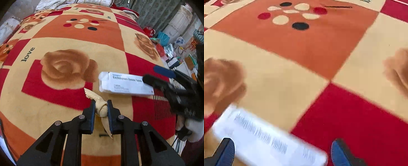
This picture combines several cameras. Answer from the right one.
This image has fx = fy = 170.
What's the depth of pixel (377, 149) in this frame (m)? About 0.159m.
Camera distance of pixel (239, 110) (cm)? About 17.4cm.
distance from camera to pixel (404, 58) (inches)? About 9.8in.
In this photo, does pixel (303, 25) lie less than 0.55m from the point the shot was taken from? Yep.
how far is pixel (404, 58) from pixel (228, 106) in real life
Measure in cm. About 27.7cm.
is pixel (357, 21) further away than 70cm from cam Nope.
